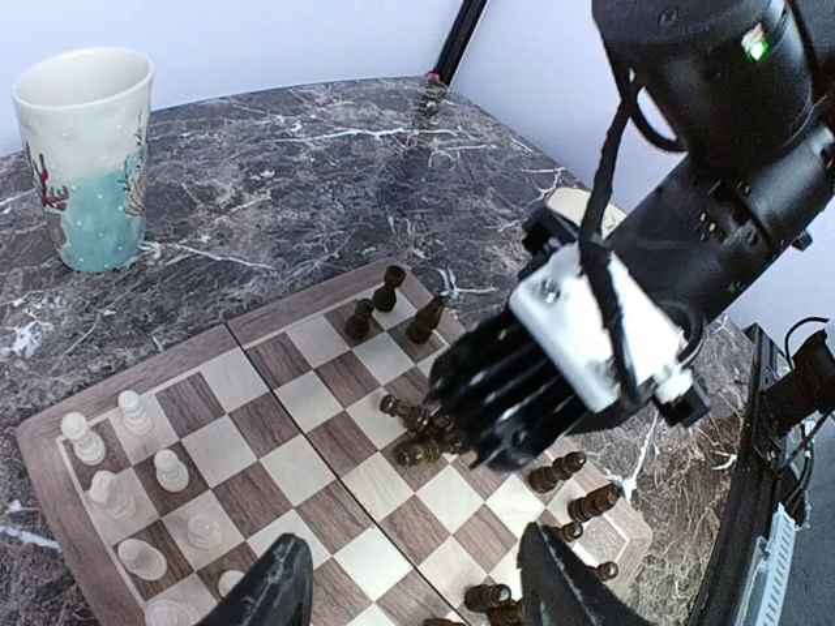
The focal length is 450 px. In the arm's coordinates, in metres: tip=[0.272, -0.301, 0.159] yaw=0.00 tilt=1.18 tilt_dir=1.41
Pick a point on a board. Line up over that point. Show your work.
Board: pixel (265, 403)
Going straight down, the gripper lands at: (319, 601)
Gap right in the picture ~ -0.042 m
Gap up in the picture ~ 0.100 m
Picture right, in the arm's axes = (cos(yaw), sin(yaw)) = (cos(0.00), sin(0.00)) = (1.000, 0.000)
Picture up, in the arm's axes = (-sin(yaw), cos(yaw)) = (0.000, 1.000)
Move = gap right * picture right + gap up * picture up = -0.042 * (1.000, 0.000) + 0.100 * (0.000, 1.000) = (-0.042, 0.100) m
Goal = tip + move = (0.272, -0.301) + (-0.042, 0.100) = (0.230, -0.201) m
Distance to move = sqrt((-0.042)**2 + 0.100**2) = 0.108 m
Lined up to begin with (within 0.02 m)? 0.108 >= 0.02, so no
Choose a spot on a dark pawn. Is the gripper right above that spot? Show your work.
Dark pawn: pixel (384, 299)
Going straight down, the gripper lands at: (319, 601)
Gap right in the picture ~ 0.020 m
Gap up in the picture ~ 0.186 m
Picture right, in the arm's axes = (cos(yaw), sin(yaw)) = (cos(0.00), sin(0.00)) = (1.000, 0.000)
Picture up, in the arm's axes = (-sin(yaw), cos(yaw)) = (0.000, 1.000)
Move = gap right * picture right + gap up * picture up = 0.020 * (1.000, 0.000) + 0.186 * (0.000, 1.000) = (0.020, 0.186) m
Goal = tip + move = (0.272, -0.301) + (0.020, 0.186) = (0.292, -0.115) m
Distance to move = sqrt(0.020**2 + 0.186**2) = 0.187 m
Lined up (within 0.02 m)? 0.187 >= 0.02, so no
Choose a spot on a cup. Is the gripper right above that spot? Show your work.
Cup: pixel (99, 129)
Going straight down, the gripper lands at: (319, 601)
Gap right in the picture ~ -0.170 m
Gap up in the picture ~ 0.183 m
Picture right, in the arm's axes = (cos(yaw), sin(yaw)) = (cos(0.00), sin(0.00)) = (1.000, 0.000)
Picture up, in the arm's axes = (-sin(yaw), cos(yaw)) = (0.000, 1.000)
Move = gap right * picture right + gap up * picture up = -0.170 * (1.000, 0.000) + 0.183 * (0.000, 1.000) = (-0.170, 0.183) m
Goal = tip + move = (0.272, -0.301) + (-0.170, 0.183) = (0.102, -0.118) m
Distance to move = sqrt((-0.170)**2 + 0.183**2) = 0.250 m
Lined up (within 0.02 m)? 0.250 >= 0.02, so no
